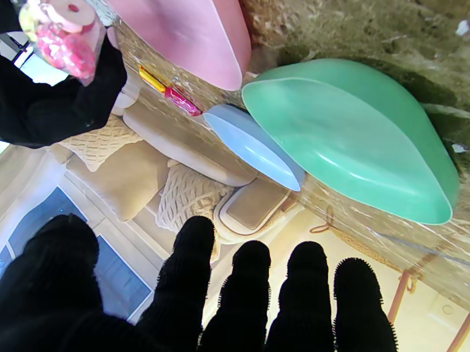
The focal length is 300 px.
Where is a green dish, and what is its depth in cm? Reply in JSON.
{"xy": [346, 121], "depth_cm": 18.4}
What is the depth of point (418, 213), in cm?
18.8
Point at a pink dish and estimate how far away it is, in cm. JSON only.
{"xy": [192, 29], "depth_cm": 20.6}
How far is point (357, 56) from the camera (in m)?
0.136
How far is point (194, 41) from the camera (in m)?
0.212
